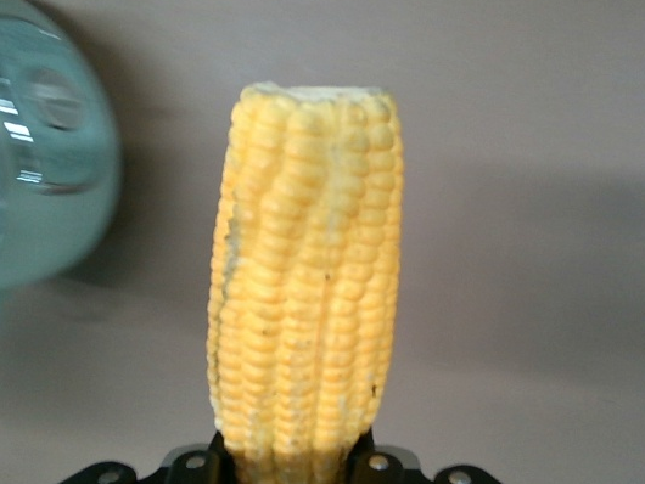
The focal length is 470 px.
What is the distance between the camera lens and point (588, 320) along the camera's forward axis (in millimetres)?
360

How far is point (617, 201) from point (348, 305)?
31.1 centimetres

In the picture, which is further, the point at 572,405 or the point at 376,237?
the point at 572,405

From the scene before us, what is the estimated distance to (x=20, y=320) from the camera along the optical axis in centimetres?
49.3

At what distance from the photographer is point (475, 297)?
37.6cm

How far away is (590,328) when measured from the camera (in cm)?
36.1

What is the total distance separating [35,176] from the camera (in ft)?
1.070

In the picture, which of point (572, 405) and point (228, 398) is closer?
point (228, 398)

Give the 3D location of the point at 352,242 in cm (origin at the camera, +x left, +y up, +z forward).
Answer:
(-0.7, 0.0, 10.3)

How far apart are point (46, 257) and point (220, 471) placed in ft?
1.052

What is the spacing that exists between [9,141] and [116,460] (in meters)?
0.370

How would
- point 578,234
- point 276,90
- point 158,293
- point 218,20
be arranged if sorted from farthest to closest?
point 158,293 > point 218,20 > point 578,234 > point 276,90

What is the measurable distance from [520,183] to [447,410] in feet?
0.671

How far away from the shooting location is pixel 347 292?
0.106 m

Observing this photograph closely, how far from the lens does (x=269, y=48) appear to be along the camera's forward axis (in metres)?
0.366

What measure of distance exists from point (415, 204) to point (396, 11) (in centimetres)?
14.1

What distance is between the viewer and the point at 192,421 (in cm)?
47.7

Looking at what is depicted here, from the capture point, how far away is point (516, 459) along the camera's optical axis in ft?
1.322

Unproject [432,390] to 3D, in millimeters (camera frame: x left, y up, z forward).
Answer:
(-96, -130, 405)

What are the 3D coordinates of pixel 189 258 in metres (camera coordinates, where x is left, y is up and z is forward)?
(0.120, -0.015, 0.429)

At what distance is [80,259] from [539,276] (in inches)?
16.21

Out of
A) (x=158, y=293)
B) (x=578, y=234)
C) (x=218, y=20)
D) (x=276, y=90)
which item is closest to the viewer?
(x=276, y=90)
